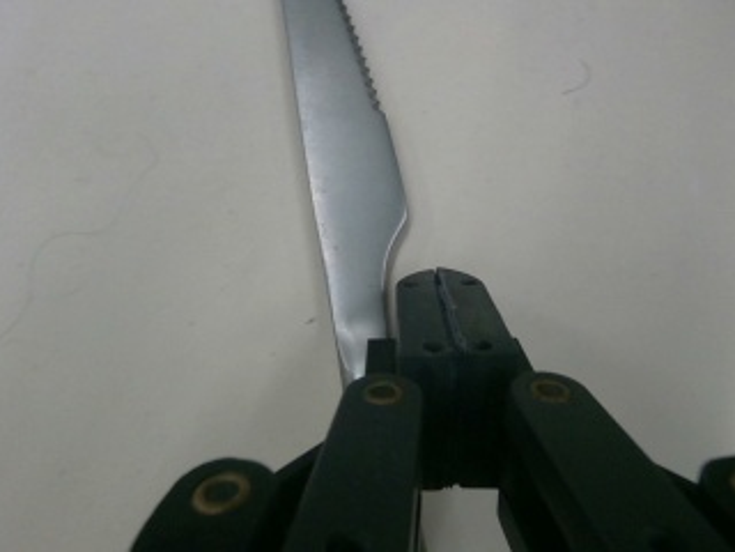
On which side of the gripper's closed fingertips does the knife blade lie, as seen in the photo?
The knife blade lies to the left of the gripper's closed fingertips.

Estimate the real-world distance between the spot at pixel 543,304 and the knife at pixel 352,187. Give it in mm. Leave out the unit.
53

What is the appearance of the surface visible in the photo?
The surface is plain and whitish, with a few stray hairs or fibres on it.

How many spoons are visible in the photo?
There are no spoons visible in the photo.

